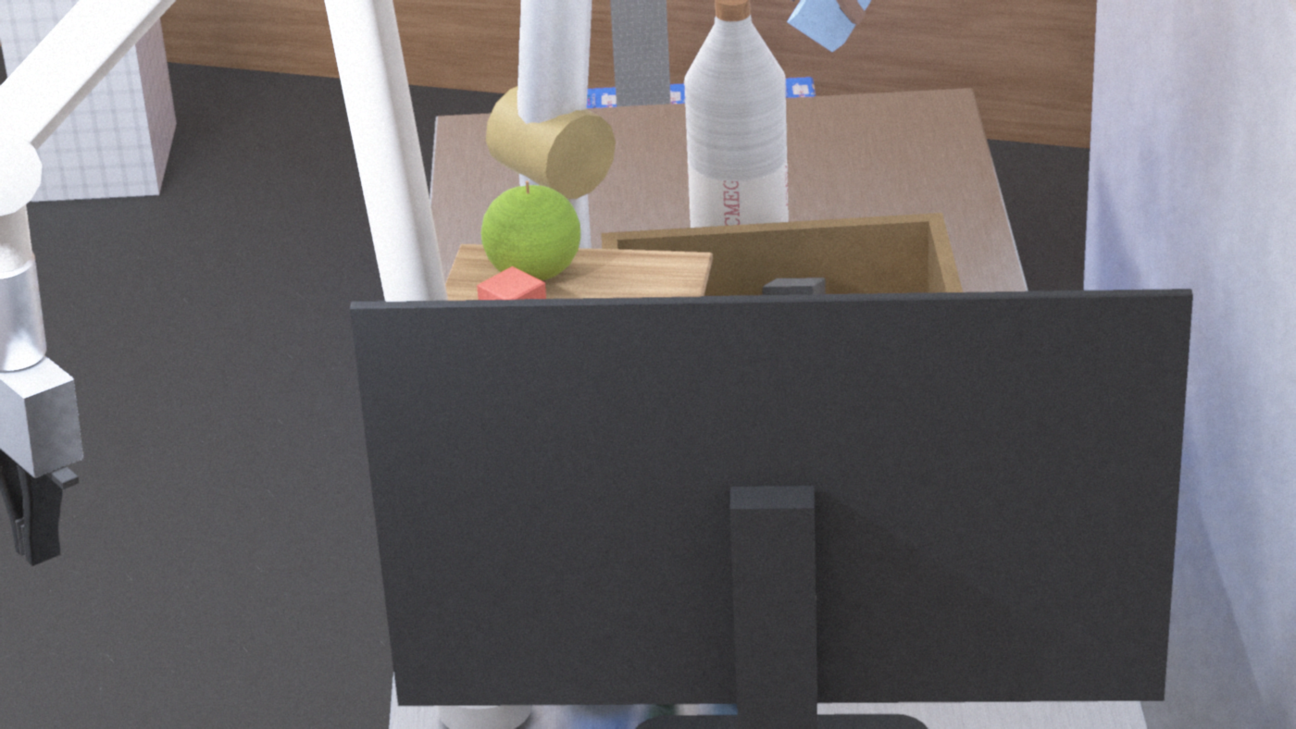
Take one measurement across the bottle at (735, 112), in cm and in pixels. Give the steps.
Actual size ≈ 8.7 cm
Edge pixels: (686, 114), (785, 110)
Size in pixels = √((785 - 686)² + (114 - 110)²) = 99 px
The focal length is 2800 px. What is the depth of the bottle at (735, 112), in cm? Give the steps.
Distance from the camera = focal length × actual size / size in pixels = 2800 × 8.7 / 99 = 246.1 cm
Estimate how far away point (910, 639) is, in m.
1.915
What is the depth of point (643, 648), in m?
1.930
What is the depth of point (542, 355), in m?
1.802
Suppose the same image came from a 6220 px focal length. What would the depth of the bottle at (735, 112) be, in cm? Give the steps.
Distance from the camera = focal length × actual size / size in pixels = 6220 × 8.7 / 99 = 546.6 cm
